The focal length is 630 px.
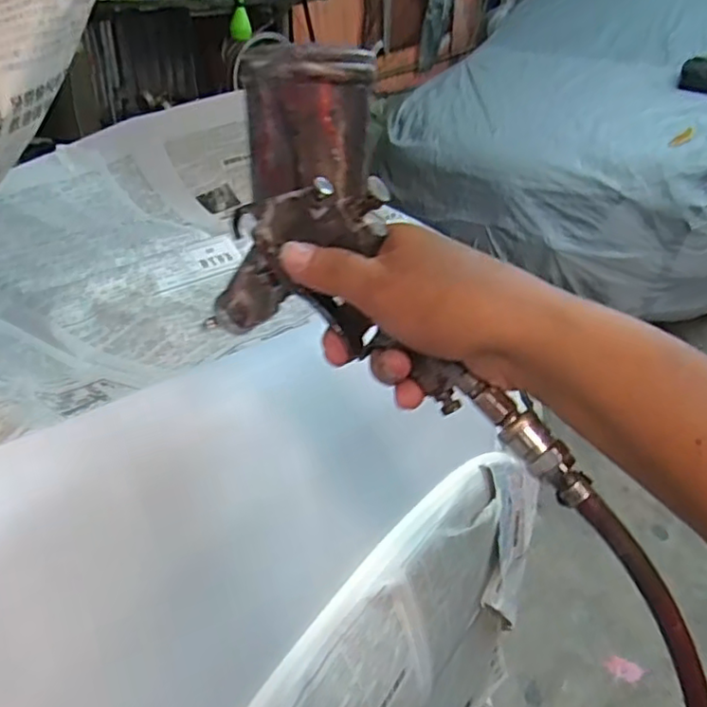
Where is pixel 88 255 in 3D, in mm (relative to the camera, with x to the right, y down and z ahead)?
(-316, -117, 755)

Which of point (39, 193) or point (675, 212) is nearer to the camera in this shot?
point (39, 193)

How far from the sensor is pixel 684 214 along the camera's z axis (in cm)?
259.6

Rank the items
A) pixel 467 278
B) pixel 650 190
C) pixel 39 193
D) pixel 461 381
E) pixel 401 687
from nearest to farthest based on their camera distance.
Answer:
pixel 467 278 < pixel 461 381 < pixel 401 687 < pixel 39 193 < pixel 650 190

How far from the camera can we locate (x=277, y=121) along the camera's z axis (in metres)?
0.369

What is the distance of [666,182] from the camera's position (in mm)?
2563

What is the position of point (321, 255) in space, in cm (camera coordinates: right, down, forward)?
(-1.6, -5.0, 32.5)

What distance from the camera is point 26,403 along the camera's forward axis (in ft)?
1.522

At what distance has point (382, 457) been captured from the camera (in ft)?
2.115

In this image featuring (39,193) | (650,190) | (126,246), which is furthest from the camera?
(650,190)

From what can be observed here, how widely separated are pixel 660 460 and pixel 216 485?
0.977 feet

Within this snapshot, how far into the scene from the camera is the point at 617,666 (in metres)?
1.702

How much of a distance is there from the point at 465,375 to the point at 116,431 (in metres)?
0.221

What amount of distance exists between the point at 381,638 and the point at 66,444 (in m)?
0.356

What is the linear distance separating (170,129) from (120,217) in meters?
0.188

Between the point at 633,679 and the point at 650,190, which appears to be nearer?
the point at 633,679

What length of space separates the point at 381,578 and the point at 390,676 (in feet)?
0.312

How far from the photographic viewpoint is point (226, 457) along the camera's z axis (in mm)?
466

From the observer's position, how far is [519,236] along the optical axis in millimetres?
2778

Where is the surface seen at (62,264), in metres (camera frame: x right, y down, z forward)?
(-0.333, -0.101, 0.722)

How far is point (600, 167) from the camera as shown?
260.0cm

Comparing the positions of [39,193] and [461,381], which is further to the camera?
[39,193]

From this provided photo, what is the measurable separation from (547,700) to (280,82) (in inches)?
65.52
